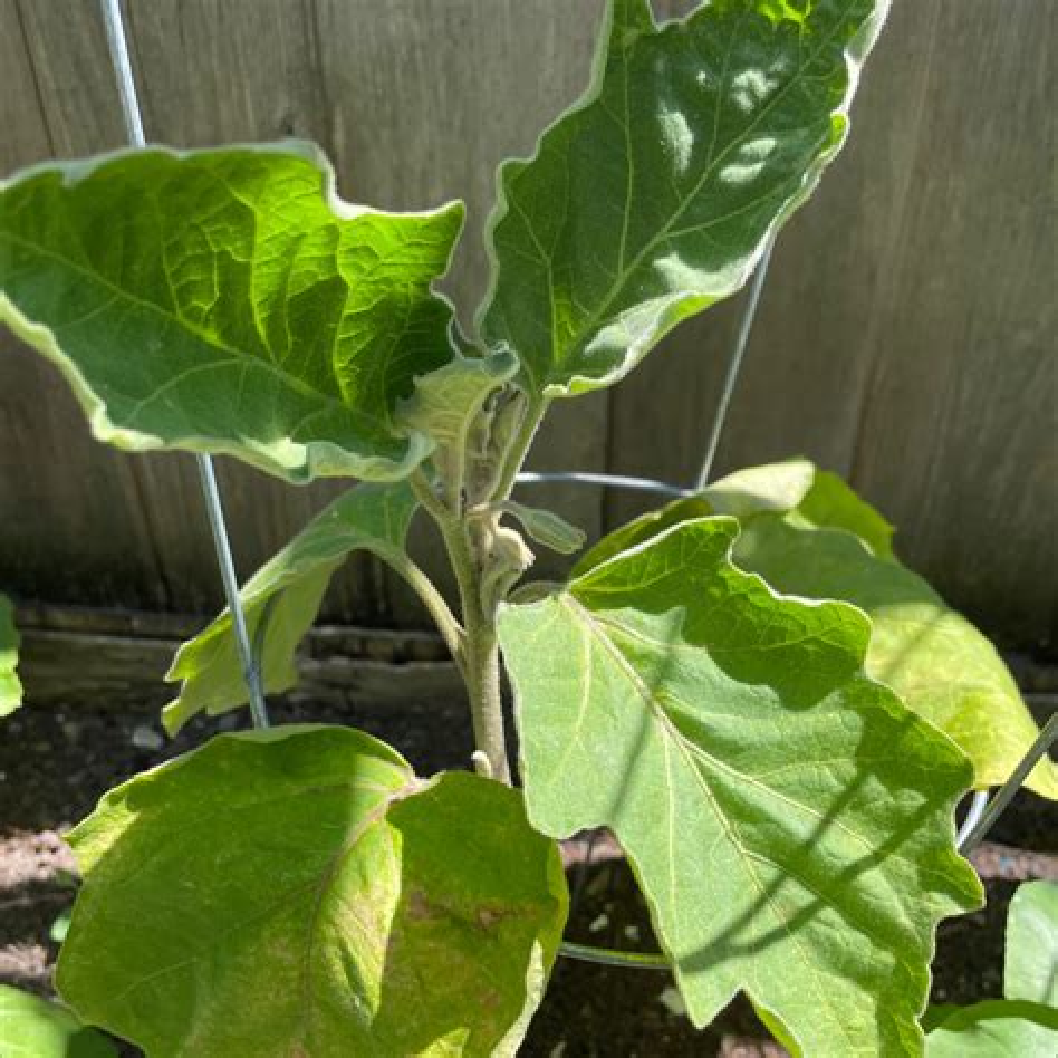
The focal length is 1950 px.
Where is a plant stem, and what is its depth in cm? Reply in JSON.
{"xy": [474, 637], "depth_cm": 65.1}
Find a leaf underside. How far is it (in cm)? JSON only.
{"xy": [286, 601], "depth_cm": 73.7}
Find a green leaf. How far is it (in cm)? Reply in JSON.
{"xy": [746, 786], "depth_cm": 59.9}
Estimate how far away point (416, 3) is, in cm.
81.1
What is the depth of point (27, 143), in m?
0.86
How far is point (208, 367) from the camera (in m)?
0.55
